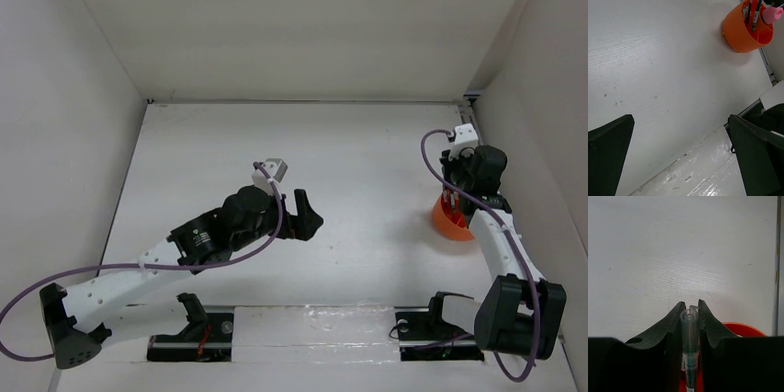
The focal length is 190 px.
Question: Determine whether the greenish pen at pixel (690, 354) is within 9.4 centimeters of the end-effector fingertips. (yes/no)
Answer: yes

